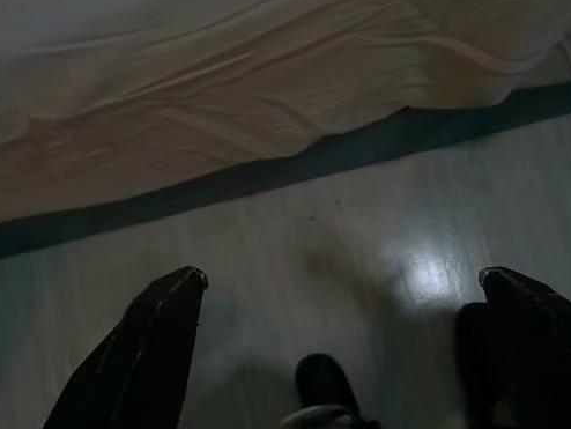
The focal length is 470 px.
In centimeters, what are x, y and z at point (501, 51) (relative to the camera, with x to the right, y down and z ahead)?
(17.0, -12.9, 36.7)

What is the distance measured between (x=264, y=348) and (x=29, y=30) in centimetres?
45.7

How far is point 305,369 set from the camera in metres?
0.594

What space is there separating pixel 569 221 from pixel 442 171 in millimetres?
185

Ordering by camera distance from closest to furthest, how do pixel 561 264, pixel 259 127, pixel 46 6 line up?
pixel 46 6
pixel 259 127
pixel 561 264

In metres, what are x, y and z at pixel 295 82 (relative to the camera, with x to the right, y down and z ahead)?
(0.008, -0.096, 0.350)

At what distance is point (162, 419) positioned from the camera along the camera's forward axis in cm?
8.1

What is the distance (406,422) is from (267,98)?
453mm

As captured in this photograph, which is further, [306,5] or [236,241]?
[236,241]

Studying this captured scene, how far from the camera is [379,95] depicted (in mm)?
390

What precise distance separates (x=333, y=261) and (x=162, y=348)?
1.842ft

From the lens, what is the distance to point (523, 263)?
2.014 feet

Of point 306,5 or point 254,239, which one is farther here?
point 254,239

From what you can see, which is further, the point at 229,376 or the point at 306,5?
the point at 229,376

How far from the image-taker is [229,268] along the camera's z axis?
649mm

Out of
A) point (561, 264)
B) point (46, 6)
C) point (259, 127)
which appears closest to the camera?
point (46, 6)

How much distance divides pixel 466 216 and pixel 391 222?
0.340ft

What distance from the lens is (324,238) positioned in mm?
646

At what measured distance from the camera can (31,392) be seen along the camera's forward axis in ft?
2.171

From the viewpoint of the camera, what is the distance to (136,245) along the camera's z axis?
676 millimetres

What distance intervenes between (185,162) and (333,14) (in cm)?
18.4

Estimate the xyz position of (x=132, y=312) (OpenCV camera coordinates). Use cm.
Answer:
(-2.7, 1.8, 8.6)

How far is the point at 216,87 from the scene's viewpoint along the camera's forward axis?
1.095 ft
